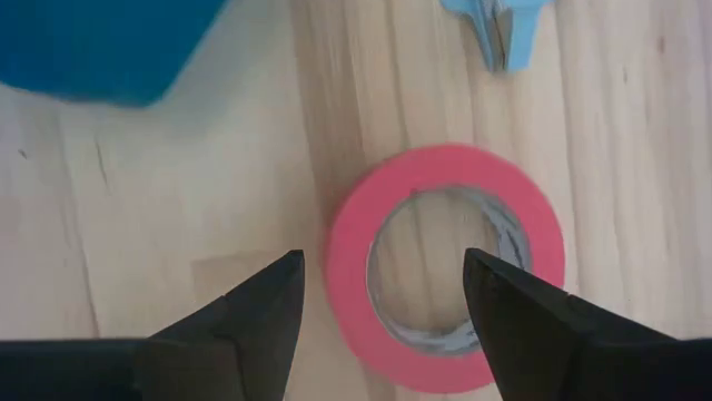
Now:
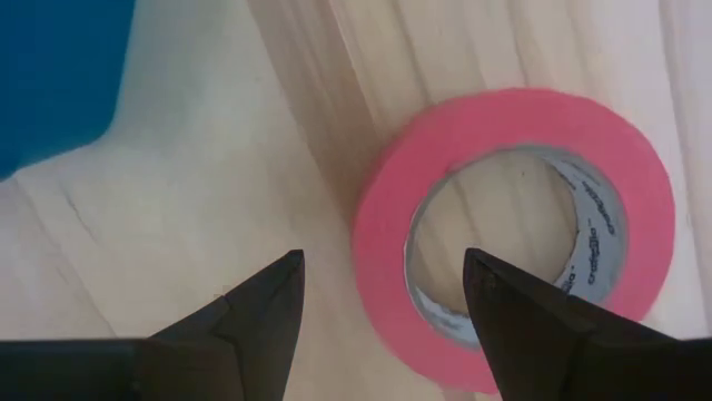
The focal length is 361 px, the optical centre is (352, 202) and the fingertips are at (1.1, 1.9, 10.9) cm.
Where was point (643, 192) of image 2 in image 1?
[545, 240]
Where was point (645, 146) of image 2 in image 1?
[548, 206]
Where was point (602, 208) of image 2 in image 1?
[517, 251]
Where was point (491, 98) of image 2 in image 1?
[452, 145]
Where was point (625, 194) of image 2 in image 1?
[533, 240]
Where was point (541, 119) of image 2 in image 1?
[483, 170]
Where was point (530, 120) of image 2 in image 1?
[475, 169]
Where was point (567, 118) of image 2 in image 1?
[500, 174]
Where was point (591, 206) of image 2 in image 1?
[509, 249]
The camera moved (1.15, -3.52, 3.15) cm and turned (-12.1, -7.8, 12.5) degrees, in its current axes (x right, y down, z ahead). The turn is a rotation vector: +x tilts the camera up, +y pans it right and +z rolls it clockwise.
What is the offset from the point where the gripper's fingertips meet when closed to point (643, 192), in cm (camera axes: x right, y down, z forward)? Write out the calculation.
In image 1: (545, 240)
Lens distortion: small
With the camera's turn undone = (545, 240) rotated by (12.1, 7.8, -12.5) degrees = (612, 111)
Shift in y = 111 − 192 = -81 px
Pixels from centre = 111 − 202 = -91 px
Depth = (focal length × move down − pixels from centre × move ahead) ÷ shift = (361 × (-3.52) − (-91) × 3.15) ÷ (-81) = (-1270.72 − (-286.65)) ÷ (-81) = -984.07 ÷ (-81) = 12.1 cm
Right of the camera ≈ 9.9 cm
Down from the camera ≈ -0.3 cm
From the fingertips = (right, down, depth) − fingertips = (9.9, -0.3, 12.1) − (1.1, 1.9, 10.9) = (8.8, -2.2, 1.2) cm
Would closing now pinch that exact spot? no
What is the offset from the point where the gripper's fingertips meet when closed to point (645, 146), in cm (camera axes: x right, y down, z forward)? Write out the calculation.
In image 1: (548, 206)
Lens distortion: small
With the camera's turn undone = (548, 206) rotated by (12.1, 7.8, -12.5) degrees = (612, 72)
Shift in y = 72 − 146 = -74 px
Pixels from centre = 72 − 202 = -130 px
Depth = (focal length × move down − pixels from centre × move ahead) ÷ shift = (361 × (-3.52) − (-130) × 3.15) ÷ (-74) = (-1270.72 − (-409.5)) ÷ (-74) = -861.22 ÷ (-74) = 11.6 cm
Right of the camera ≈ 9.6 cm
Down from the camera ≈ -1.8 cm
From the fingertips = (right, down, depth) − fingertips = (9.6, -1.8, 11.6) − (1.1, 1.9, 10.9) = (8.5, -3.7, 0.7) cm
Would closing now pinch that exact spot? no
